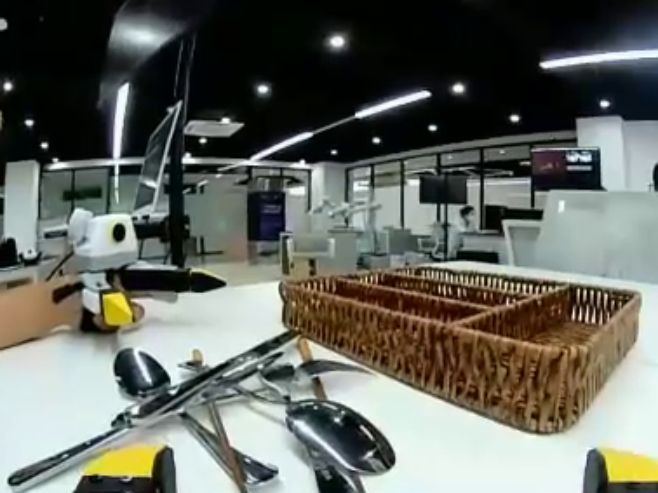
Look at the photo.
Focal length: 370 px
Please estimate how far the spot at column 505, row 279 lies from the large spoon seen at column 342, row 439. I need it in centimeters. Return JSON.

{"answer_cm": 36.2}

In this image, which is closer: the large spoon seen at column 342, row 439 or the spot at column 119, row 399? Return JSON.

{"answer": "large spoon seen at column 342, row 439"}

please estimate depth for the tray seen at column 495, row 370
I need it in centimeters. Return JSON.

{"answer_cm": 19.5}

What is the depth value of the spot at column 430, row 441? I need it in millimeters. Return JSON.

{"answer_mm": 188}

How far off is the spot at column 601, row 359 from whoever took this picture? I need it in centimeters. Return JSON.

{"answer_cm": 18.9}

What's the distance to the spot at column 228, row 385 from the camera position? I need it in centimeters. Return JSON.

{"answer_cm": 23.7}

